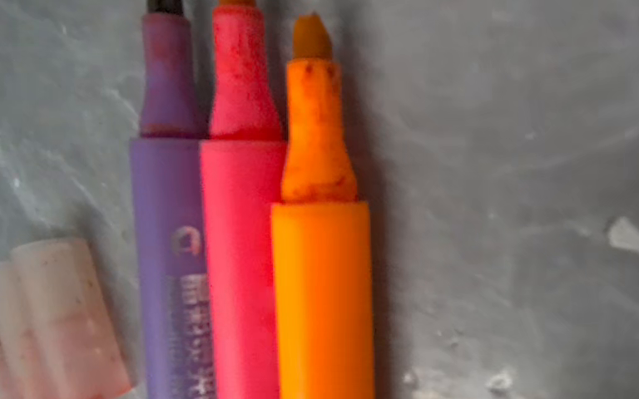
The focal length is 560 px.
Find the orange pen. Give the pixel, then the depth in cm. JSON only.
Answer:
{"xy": [324, 366], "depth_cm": 8.6}

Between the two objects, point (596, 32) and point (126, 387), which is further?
point (126, 387)

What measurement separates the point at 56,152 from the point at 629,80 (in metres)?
0.129

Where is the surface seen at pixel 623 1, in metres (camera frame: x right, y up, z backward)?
(0.039, 0.023, -0.069)

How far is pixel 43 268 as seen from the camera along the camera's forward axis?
0.134m

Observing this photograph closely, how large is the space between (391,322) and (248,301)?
0.078 feet

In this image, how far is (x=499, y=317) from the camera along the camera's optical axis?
8.0cm

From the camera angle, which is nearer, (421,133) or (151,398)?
(421,133)

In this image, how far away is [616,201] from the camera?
7.0 centimetres

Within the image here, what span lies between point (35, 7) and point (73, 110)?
24 mm

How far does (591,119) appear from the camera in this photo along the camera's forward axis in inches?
2.82

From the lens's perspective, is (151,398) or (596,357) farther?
(151,398)

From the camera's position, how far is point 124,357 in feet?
0.458

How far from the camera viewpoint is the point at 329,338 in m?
0.086

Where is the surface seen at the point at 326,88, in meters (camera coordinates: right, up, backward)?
(0.002, 0.015, -0.089)

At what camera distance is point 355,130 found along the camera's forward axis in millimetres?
95

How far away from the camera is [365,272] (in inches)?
3.52

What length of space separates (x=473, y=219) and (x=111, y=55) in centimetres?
8.8
